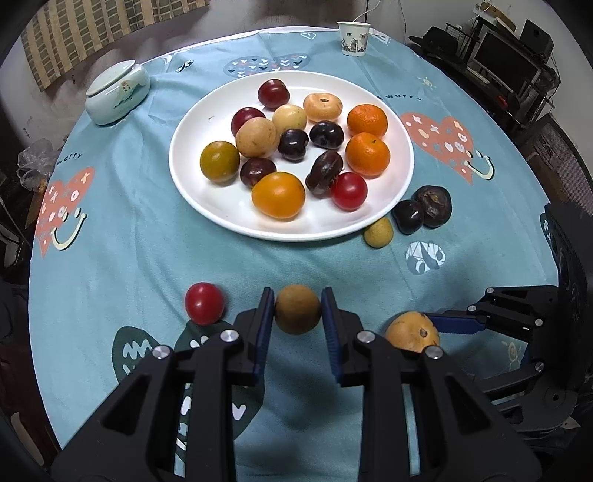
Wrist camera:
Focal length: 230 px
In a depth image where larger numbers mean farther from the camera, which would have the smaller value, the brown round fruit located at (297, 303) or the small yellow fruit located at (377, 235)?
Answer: The brown round fruit.
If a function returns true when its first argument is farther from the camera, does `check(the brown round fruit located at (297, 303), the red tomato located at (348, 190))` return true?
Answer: No.
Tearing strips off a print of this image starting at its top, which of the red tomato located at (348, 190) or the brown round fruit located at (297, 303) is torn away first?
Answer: The red tomato.
